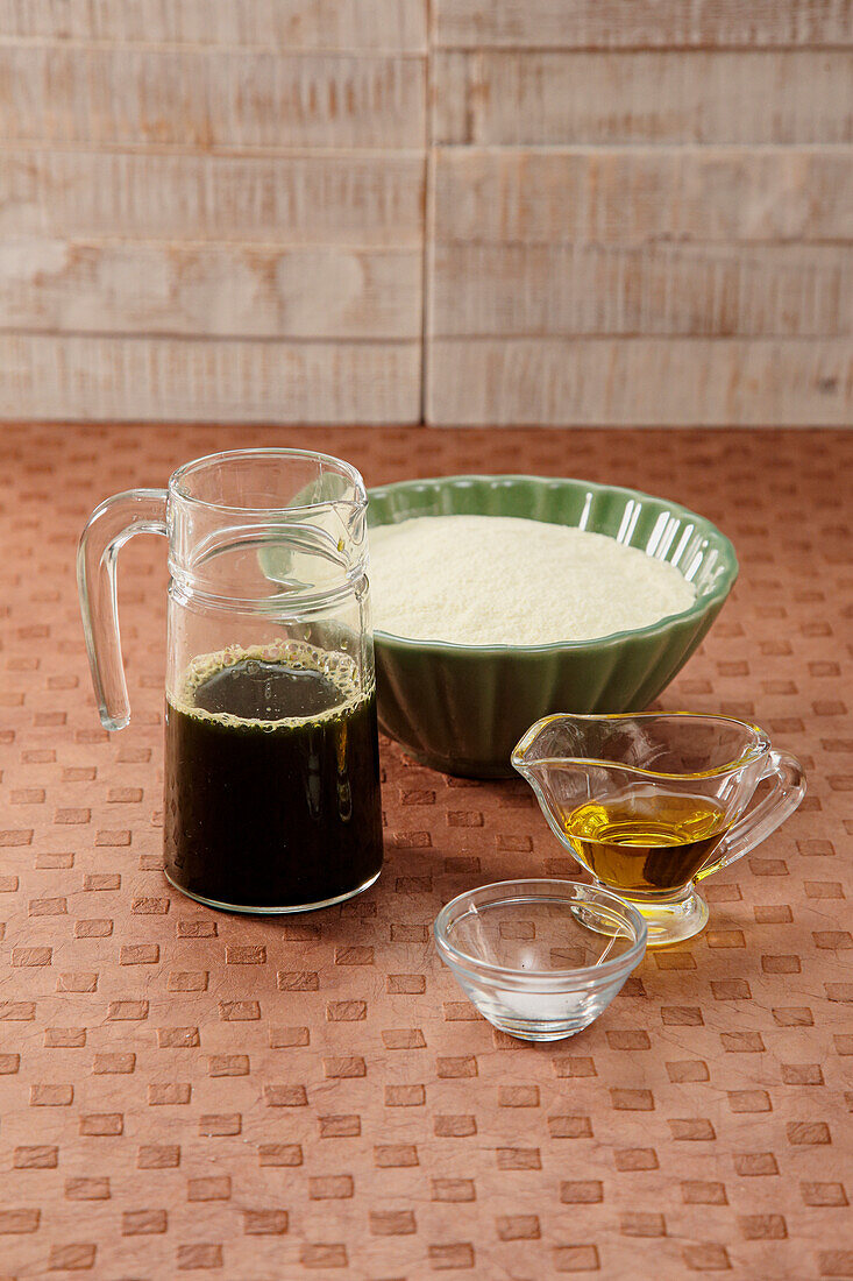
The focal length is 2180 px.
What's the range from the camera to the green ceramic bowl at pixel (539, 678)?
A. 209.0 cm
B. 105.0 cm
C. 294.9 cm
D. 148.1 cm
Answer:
B
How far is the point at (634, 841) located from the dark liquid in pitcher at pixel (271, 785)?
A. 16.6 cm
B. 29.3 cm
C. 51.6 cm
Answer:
A
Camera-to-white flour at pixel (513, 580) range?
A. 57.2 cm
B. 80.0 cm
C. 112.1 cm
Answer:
C
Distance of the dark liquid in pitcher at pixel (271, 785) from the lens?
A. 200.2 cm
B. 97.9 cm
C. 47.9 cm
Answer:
B
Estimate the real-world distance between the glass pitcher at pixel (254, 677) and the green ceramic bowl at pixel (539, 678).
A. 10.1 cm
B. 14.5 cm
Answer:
B
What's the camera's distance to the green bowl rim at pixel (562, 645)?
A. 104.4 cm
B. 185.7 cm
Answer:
A
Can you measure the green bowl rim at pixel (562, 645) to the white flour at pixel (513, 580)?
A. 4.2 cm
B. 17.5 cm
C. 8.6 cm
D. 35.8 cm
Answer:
C
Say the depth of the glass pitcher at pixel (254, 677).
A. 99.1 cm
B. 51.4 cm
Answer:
A
